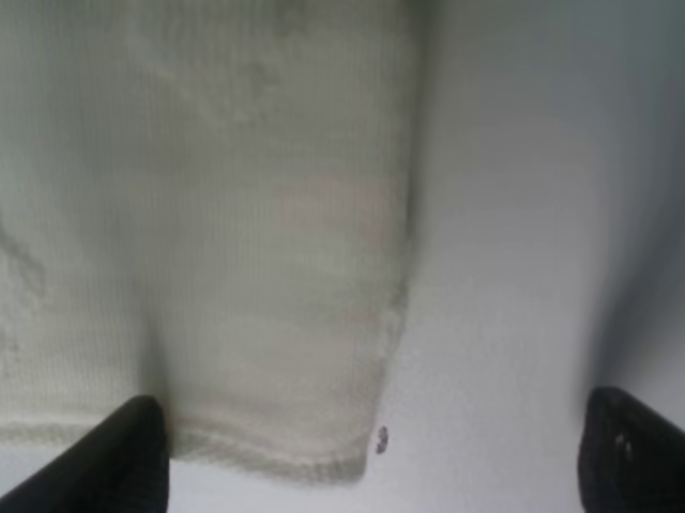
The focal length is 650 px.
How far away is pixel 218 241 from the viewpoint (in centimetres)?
11.7

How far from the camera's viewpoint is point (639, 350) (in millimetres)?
121

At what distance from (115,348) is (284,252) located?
1.56 inches

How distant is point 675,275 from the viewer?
115mm

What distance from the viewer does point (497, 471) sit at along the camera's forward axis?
0.435 ft

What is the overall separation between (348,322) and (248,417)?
2.9 centimetres

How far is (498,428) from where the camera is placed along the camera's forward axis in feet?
0.423

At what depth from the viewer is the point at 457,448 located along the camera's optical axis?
131mm

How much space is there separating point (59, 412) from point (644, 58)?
12.5 cm

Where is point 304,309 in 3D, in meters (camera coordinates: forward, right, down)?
(0.120, -0.007, 0.010)

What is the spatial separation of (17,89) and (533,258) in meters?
0.092

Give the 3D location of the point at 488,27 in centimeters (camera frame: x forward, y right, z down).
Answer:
(10.2, 2.3, -3.5)

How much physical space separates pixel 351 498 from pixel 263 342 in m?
0.040

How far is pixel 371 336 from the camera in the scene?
12.2 cm

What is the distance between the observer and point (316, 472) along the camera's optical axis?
133mm

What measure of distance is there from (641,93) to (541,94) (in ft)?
0.052

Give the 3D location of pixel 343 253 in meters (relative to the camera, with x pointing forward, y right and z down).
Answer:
(0.116, 0.000, 0.000)

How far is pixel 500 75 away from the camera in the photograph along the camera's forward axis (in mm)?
104
